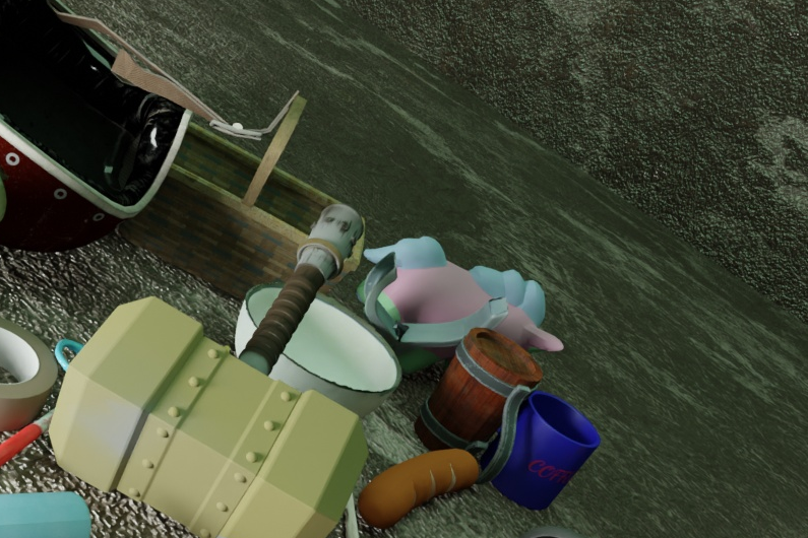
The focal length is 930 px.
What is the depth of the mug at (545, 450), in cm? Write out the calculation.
Edges: (575, 407), (502, 495)
Actual span ≈ 11.1 cm
Span in pixels = √((575 − 502)² + (495 − 407)²) = 114 px
Depth = focal length × actual span ÷ span in pixels = 930 × 11.1 ÷ 114 = 90.6 cm
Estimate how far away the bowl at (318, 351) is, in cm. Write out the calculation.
Edges: (239, 310), (400, 383)
Actual span ≈ 15.5 cm
Span in pixels = √((400 − 239)² + (383 − 310)²) = 177 px
Depth = focal length × actual span ÷ span in pixels = 930 × 15.5 ÷ 177 = 81.4 cm
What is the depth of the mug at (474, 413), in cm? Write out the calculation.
Edges: (500, 334), (432, 448)
Actual span ≈ 12.4 cm
Span in pixels = √((500 − 432)² + (448 − 334)²) = 133 px
Depth = focal length × actual span ÷ span in pixels = 930 × 12.4 ÷ 133 = 86.7 cm
